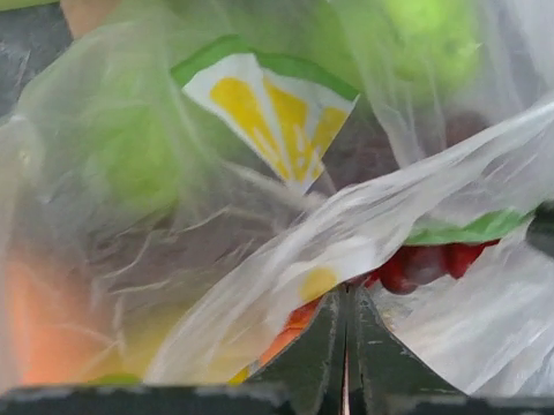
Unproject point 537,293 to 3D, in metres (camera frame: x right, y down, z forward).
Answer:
(0.127, 0.042, 0.227)

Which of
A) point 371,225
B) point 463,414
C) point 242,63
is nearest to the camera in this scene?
point 463,414

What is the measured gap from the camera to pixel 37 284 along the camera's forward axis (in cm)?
23.2

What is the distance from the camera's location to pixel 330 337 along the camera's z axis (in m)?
0.10

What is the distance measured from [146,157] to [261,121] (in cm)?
7.3

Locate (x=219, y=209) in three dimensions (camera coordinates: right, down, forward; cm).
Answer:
(-2.4, 0.1, 22.3)

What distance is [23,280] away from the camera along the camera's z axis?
9.13 inches

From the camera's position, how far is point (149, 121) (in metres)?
0.22

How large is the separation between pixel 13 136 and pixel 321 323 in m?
0.18

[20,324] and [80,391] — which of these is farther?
[20,324]

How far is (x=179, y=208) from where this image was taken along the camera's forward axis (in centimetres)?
22.6

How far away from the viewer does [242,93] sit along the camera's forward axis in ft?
0.55

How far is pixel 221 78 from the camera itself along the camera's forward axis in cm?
16.8

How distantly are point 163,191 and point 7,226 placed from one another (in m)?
0.07

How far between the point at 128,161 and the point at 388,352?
0.16m

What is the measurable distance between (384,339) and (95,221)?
0.17 meters

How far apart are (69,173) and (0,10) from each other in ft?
0.22

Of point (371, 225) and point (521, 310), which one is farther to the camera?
point (521, 310)

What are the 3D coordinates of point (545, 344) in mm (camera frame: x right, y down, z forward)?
(138, 70, 236)

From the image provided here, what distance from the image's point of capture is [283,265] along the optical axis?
5.68 inches

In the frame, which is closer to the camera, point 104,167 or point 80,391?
point 80,391

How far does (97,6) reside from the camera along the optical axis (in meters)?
0.21

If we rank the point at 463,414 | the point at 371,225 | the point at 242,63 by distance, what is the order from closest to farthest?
the point at 463,414, the point at 371,225, the point at 242,63
